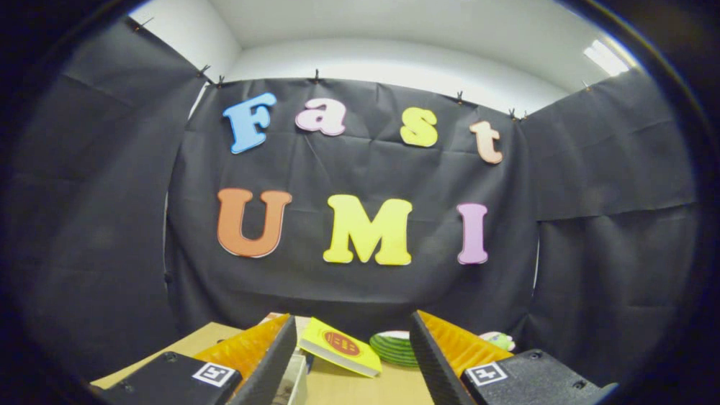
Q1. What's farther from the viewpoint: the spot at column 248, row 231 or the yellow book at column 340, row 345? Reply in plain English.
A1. Looking at the spot at column 248, row 231 and the yellow book at column 340, row 345, the one further back is the spot at column 248, row 231.

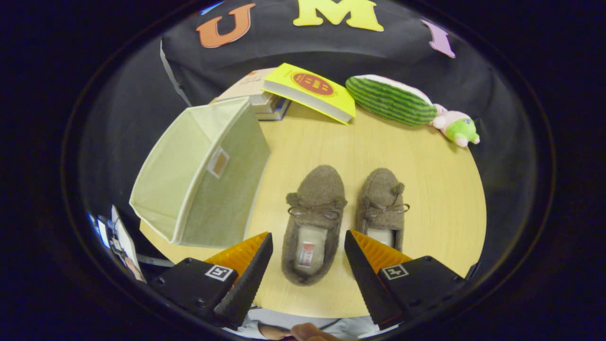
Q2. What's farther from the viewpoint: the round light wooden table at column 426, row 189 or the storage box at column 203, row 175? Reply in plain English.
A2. Looking at the round light wooden table at column 426, row 189 and the storage box at column 203, row 175, the one further back is the round light wooden table.

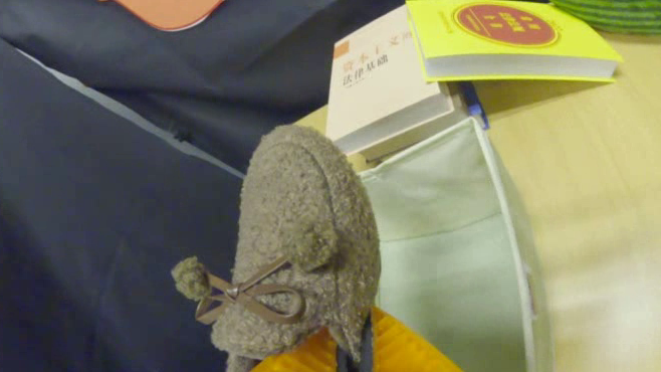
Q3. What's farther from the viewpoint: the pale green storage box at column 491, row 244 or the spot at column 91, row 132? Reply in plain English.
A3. Looking at the pale green storage box at column 491, row 244 and the spot at column 91, row 132, the one further back is the spot at column 91, row 132.

